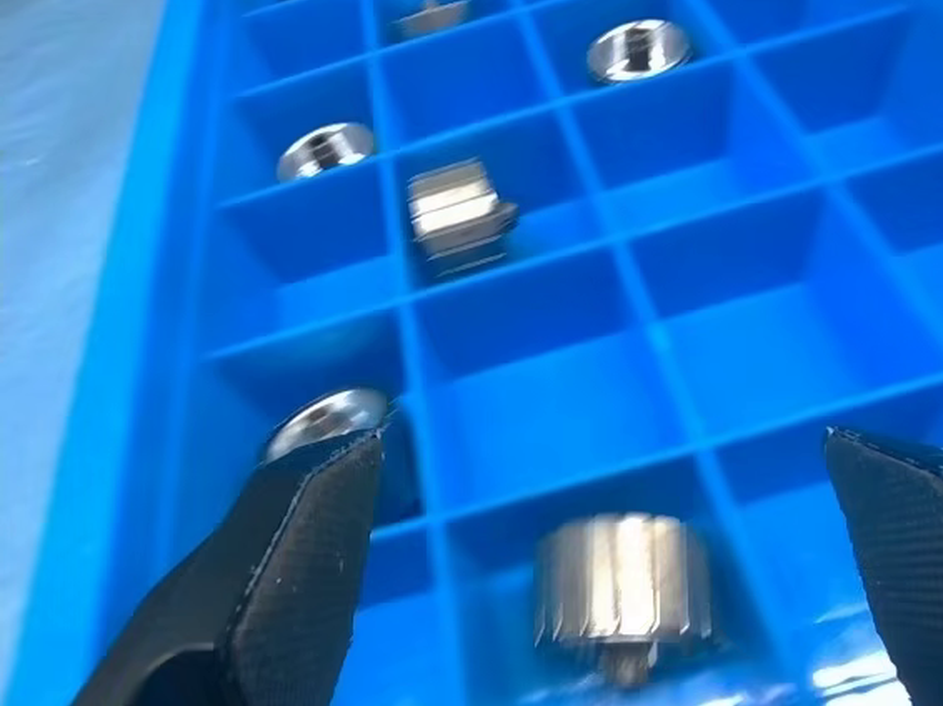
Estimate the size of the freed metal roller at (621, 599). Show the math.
Real span ≈ 3.2 cm
Opposite edges: (537, 599), (710, 599)
Span in the image = 710 - 537 = 173 px
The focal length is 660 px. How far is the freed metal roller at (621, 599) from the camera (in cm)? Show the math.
Distance from the camera = focal length × real span / span in the image = 660 × 3.2 / 173 = 12.2 cm
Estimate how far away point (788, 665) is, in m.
0.101
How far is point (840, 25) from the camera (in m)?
0.176
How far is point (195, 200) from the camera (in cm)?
16.8
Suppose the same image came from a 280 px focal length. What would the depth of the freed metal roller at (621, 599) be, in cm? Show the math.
Distance from the camera = focal length × real span / span in the image = 280 × 3.2 / 173 = 5.2 cm
